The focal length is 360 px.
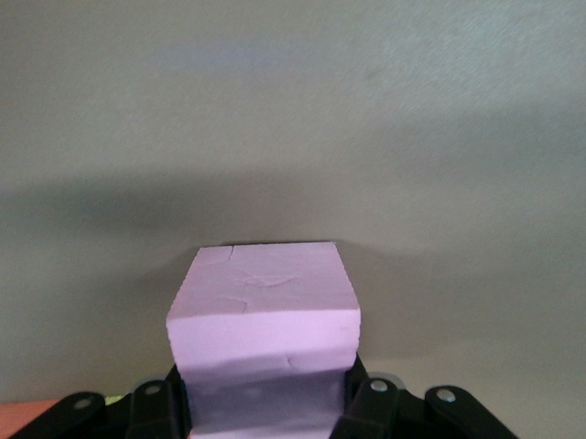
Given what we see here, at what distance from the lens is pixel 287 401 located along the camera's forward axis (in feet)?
0.40

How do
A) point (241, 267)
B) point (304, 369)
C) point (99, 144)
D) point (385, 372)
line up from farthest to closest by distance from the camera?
point (385, 372), point (99, 144), point (241, 267), point (304, 369)

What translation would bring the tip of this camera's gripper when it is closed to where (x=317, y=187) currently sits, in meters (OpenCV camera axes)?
(0.021, -0.076, 0.007)

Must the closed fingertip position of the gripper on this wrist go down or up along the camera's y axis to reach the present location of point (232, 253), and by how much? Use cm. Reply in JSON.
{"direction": "up", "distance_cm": 4.5}

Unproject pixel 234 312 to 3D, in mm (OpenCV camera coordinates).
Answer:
(-19, 29, 111)

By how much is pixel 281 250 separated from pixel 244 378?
62 mm

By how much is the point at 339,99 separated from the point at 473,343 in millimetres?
146

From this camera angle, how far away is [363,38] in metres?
0.15

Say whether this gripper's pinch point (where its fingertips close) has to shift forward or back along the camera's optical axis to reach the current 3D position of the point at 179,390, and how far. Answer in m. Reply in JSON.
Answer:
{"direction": "back", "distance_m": 0.043}

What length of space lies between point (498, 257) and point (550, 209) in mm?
33

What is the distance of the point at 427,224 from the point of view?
17.3 centimetres

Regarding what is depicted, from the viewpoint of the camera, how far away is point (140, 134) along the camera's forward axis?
0.547 feet

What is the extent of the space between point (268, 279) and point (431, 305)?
98 millimetres

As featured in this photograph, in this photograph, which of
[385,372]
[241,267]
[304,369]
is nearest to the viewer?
[304,369]

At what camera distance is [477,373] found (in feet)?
0.64

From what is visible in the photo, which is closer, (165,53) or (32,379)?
(165,53)

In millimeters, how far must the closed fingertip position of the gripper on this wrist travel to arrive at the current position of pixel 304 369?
48

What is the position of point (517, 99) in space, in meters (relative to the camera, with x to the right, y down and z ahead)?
(0.100, -0.055, 0.157)

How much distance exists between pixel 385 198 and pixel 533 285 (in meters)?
0.09

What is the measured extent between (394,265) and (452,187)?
4.7cm

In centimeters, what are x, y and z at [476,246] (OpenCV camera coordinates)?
(9.0, 1.3, 17.5)

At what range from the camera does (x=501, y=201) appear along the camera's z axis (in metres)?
0.17

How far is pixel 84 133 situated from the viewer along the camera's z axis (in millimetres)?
168

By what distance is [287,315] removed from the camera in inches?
4.38

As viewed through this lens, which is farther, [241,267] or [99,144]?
[99,144]

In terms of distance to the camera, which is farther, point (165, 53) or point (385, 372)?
point (385, 372)

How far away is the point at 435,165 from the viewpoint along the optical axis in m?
0.17
